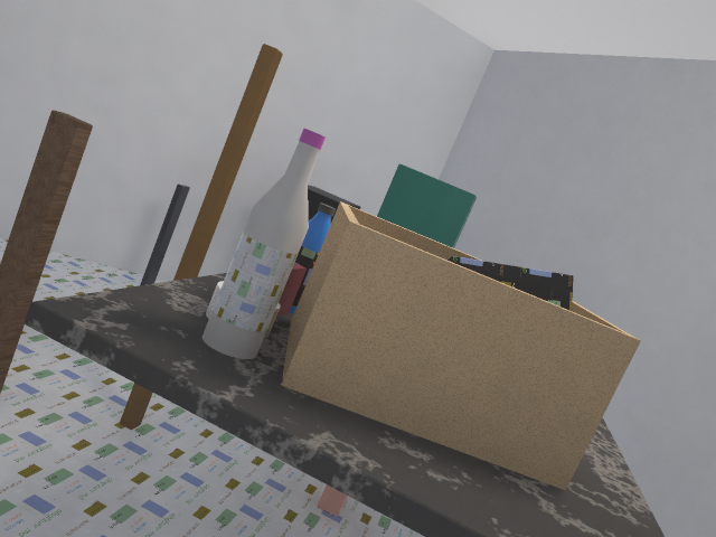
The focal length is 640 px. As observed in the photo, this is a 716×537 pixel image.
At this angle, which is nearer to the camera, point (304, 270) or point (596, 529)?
point (596, 529)

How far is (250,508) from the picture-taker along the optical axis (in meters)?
2.230

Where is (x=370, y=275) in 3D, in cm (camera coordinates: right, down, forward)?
(1.6, 0.9, 76.9)

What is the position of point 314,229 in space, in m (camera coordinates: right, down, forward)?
(-0.075, -0.068, 1.115)

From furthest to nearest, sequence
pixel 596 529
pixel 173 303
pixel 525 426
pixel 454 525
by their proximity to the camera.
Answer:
pixel 173 303 > pixel 525 426 > pixel 596 529 > pixel 454 525

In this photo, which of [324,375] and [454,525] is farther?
[324,375]

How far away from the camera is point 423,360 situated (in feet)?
2.601

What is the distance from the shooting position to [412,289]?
0.775 m

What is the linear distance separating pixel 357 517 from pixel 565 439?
71.62 inches

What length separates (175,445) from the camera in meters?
2.425

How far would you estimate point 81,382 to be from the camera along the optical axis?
260.2 cm

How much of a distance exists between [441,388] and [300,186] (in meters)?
0.310

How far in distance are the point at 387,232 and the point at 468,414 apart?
35.5 cm

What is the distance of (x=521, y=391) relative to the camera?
0.809 m

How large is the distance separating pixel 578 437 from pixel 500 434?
0.104 m

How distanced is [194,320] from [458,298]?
0.368 m

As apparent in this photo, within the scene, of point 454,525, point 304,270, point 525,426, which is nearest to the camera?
point 454,525

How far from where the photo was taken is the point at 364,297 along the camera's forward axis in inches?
30.44

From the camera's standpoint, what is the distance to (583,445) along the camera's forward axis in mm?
828

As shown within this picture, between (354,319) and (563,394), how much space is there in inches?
11.29

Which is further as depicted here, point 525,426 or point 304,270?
point 304,270

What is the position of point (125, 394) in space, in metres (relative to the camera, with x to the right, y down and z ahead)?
(-0.967, 0.525, 2.655)

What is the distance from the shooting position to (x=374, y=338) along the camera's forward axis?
2.571ft
